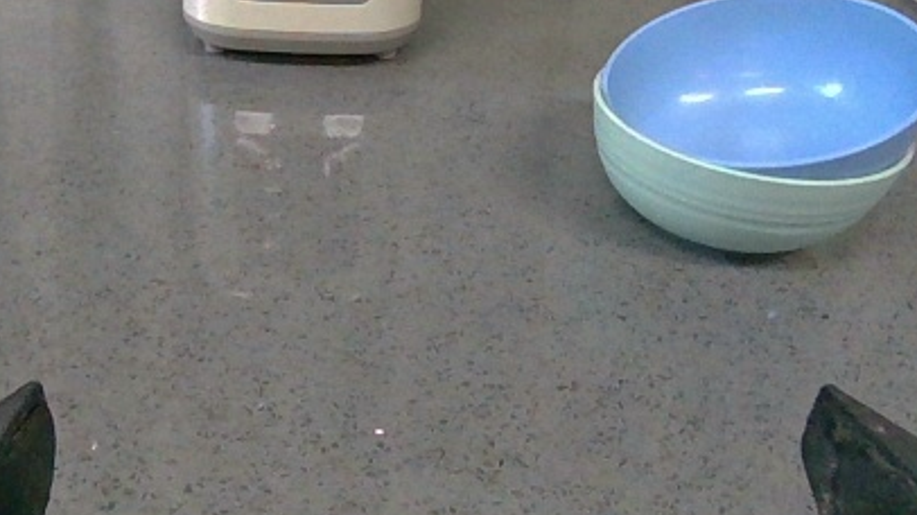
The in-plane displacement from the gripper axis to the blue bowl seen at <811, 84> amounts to 22.0 centimeters to the right and 8.6 centimeters down.
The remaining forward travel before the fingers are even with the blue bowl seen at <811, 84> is 32.8 centimeters.
